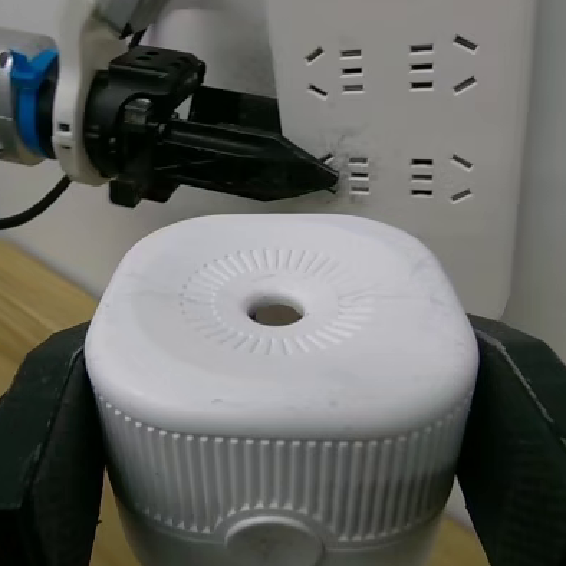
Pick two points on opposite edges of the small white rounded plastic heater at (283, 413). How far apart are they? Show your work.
True span ≈ 4.7 cm
Endpoints: (101, 413), (467, 413)
Span in the image = 467 - 101 = 366 px
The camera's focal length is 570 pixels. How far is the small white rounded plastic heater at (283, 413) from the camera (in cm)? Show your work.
Depth = focal length × true span / span in the image = 570 × 4.7 / 366 = 7.3 cm
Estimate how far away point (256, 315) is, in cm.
9.2
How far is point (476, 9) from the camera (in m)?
0.174
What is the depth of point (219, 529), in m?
0.072
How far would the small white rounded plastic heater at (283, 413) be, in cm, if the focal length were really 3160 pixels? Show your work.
Depth = focal length × true span / span in the image = 3160 × 4.7 / 366 = 40.6 cm
